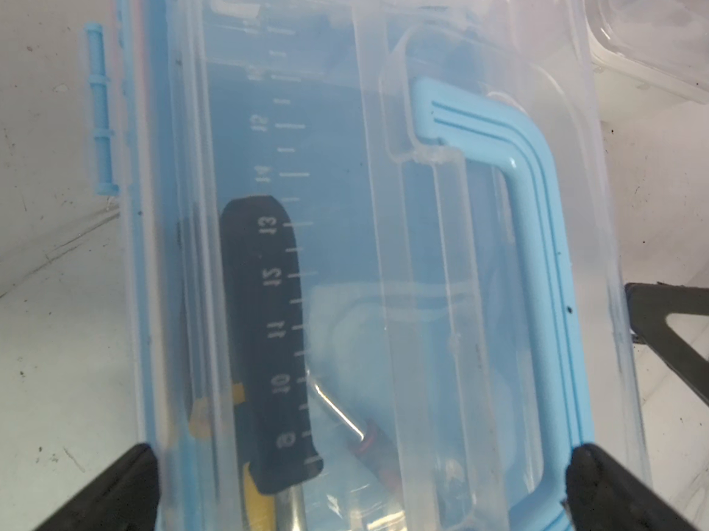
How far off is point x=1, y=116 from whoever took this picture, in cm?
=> approximately 17.4 cm
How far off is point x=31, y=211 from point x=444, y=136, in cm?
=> approximately 17.3 cm
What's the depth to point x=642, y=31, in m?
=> approximately 0.226 m
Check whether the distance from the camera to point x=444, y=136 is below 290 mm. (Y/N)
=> Y
